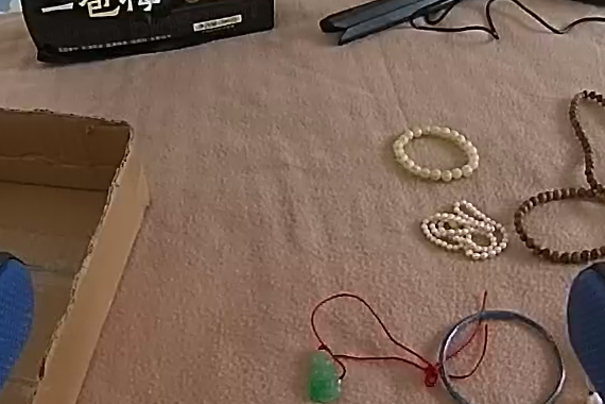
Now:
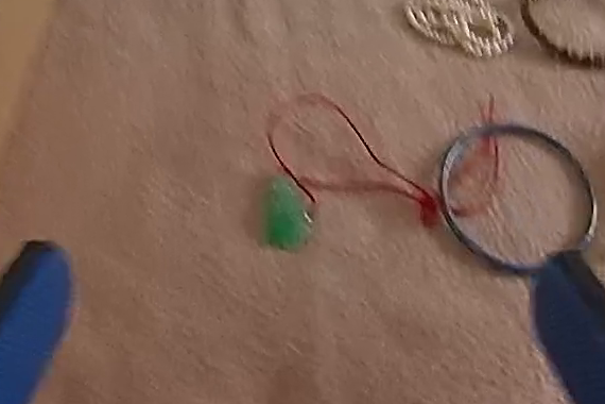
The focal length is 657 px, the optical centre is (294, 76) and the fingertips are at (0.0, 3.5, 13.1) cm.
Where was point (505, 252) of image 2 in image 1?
out of view
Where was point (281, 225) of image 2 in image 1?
[319, 387]
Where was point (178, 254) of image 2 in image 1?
out of view
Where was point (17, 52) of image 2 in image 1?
[120, 251]
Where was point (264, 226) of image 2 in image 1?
[306, 387]
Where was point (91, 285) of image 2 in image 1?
out of view
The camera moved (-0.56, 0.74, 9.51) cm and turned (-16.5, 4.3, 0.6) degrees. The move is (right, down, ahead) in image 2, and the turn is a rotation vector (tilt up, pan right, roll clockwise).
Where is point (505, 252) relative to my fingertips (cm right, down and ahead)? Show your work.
Same point in image 1: out of view, so can't triangulate
Depth: about 24.1 cm
Right of the camera: about 8.3 cm
Down from the camera: about 6.9 cm
Offset = (right, down, depth) - fingertips = (8.3, 6.9, 24.1) - (0.0, 3.5, 13.1) = (8.3, 3.4, 11.0) cm
Between the fingers? no
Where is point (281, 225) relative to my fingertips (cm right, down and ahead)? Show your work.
Same point in image 1: (319, 387)
Lens distortion: too large to triangulate
Depth: about 25.1 cm
Right of the camera = (x - centre x) * depth / focal length = (281 - 294) * 25.1 / 657 = -0.5 cm
Down from the camera = (y - centre y) * depth / focal length = (225 - 76) * 25.1 / 657 = 5.7 cm
Offset = (right, down, depth) - fingertips = (-0.5, 5.7, 25.1) - (0.0, 3.5, 13.1) = (-0.5, 2.2, 12.0) cm
Between the fingers? no
